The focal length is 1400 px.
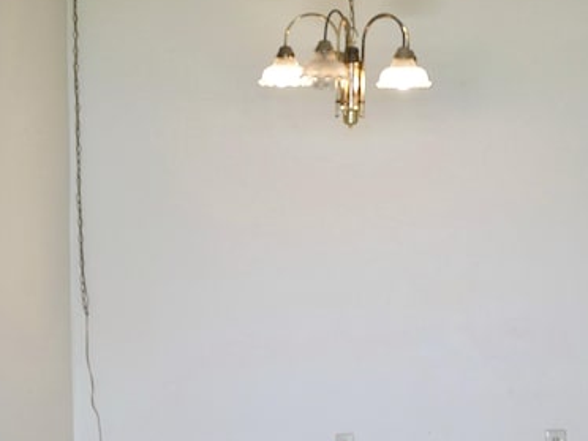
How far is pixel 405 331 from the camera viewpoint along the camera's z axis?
17.6 ft

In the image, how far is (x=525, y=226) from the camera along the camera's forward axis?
5.32 metres

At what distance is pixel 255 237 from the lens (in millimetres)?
5421

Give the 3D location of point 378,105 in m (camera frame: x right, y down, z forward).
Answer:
(0.32, -0.44, 5.37)

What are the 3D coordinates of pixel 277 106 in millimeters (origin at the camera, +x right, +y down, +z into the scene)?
(-64, -438, 5393)

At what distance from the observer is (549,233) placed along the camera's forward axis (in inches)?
209

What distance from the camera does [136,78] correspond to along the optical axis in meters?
5.45

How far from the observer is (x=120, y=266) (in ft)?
17.9

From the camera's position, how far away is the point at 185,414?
5.47 meters

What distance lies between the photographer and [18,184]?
16.0ft

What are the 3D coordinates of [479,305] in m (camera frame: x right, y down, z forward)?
(0.71, 0.33, 5.34)

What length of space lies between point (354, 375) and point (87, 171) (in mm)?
1304

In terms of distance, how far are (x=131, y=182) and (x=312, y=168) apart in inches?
27.7

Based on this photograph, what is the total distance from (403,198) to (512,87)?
0.59 metres

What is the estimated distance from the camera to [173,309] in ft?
17.9

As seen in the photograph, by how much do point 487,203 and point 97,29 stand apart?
5.42 ft

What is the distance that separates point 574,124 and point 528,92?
0.21 meters

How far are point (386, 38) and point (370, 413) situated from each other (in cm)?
144
